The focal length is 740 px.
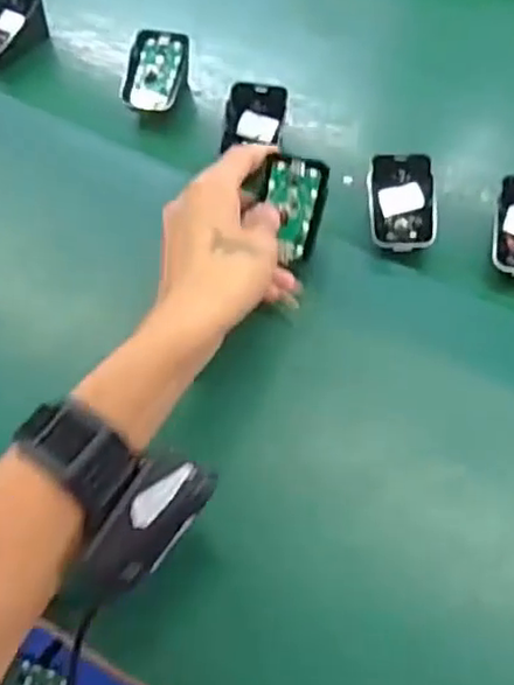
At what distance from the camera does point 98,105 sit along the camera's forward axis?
69.2cm

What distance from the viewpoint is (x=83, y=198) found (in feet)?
2.243

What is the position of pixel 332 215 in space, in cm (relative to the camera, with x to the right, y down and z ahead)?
(5.8, -9.6, 55.7)

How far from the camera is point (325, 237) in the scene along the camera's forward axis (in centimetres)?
55.5

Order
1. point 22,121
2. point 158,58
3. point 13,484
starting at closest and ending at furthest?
point 13,484 < point 158,58 < point 22,121

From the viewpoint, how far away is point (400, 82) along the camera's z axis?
99.6 cm

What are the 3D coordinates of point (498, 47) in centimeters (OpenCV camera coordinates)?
(30.2, -36.9, 90.6)

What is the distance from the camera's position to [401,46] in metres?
0.945

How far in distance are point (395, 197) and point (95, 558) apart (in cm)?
30.9

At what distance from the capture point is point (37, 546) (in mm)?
348

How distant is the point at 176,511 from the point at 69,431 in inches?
2.45

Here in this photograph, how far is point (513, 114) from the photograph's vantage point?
3.113 feet

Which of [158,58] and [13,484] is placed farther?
[158,58]

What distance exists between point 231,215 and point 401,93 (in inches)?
26.35

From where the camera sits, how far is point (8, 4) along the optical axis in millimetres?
647

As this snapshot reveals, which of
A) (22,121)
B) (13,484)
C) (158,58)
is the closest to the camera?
(13,484)

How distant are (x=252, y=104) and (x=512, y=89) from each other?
0.525m

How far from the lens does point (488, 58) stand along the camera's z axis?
92.4 cm

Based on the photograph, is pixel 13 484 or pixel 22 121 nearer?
pixel 13 484

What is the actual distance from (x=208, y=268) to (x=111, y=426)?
0.096 m

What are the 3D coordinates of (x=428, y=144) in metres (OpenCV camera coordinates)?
(0.240, -0.277, 1.021)

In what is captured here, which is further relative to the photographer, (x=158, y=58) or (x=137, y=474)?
(x=158, y=58)

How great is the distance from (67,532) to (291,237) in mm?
230
